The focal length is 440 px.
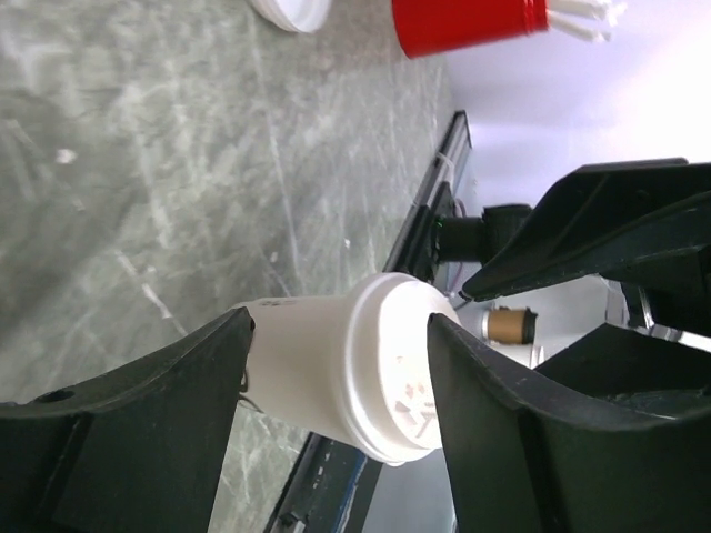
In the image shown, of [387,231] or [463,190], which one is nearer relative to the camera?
[387,231]

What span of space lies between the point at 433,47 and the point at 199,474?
0.508m

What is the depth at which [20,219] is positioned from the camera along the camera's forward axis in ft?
0.527

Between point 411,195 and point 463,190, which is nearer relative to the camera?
point 411,195

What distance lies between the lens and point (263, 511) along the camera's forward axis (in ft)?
0.969

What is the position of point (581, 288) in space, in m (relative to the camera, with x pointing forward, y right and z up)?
(1.059, 0.558, -0.046)

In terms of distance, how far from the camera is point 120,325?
0.649 feet

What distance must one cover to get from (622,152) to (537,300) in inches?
19.65

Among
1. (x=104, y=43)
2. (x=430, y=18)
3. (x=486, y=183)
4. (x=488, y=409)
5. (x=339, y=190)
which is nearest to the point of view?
(x=488, y=409)

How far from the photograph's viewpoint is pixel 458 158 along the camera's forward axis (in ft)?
2.382

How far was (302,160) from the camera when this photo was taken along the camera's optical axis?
0.325 m

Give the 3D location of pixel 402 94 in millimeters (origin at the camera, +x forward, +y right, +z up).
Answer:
(502, 56, 202)

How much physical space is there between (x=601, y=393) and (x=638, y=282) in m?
0.056

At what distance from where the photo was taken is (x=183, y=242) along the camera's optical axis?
229mm

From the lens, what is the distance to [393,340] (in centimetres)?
18.8

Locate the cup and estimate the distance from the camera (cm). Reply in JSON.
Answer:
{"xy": [356, 379], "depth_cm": 18.0}

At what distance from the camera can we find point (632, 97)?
65.6 cm

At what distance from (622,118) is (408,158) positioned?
40.7 centimetres
